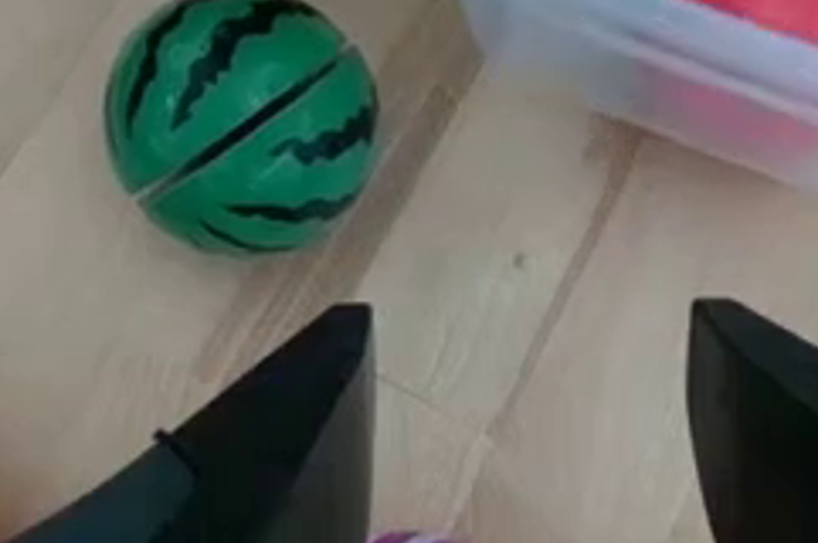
Question: Which way should the wrist camera pan, left or right, to push the striped watermelon ball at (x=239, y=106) out of the image soonest? Format: JSON
Answer: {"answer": "right"}

Question: Is the horizontal gap from the striped watermelon ball to the right edge bigger than half the image width? Format: JSON
Answer: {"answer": "yes"}

